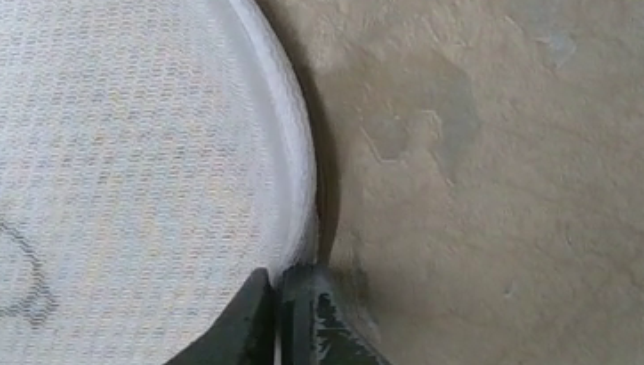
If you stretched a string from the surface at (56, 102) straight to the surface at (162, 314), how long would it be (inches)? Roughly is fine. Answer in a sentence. The surface at (162, 314) lies at a distance from the surface at (56, 102) of about 2 in.
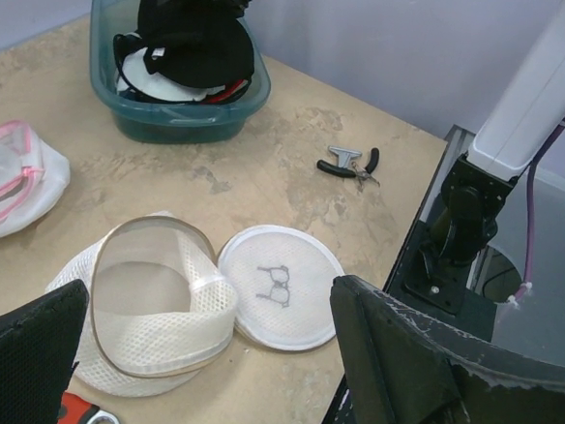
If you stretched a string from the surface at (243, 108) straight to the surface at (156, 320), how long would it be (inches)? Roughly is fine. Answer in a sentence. The surface at (156, 320) lies at a distance from the surface at (243, 108) of about 12 in.
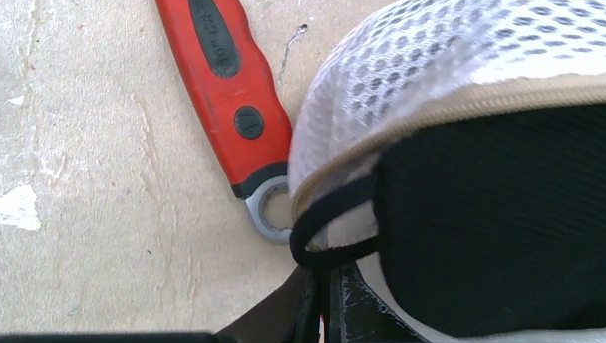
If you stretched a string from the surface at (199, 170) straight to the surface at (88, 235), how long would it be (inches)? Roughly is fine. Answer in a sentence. The surface at (88, 235) lies at a distance from the surface at (199, 170) of about 2 in.
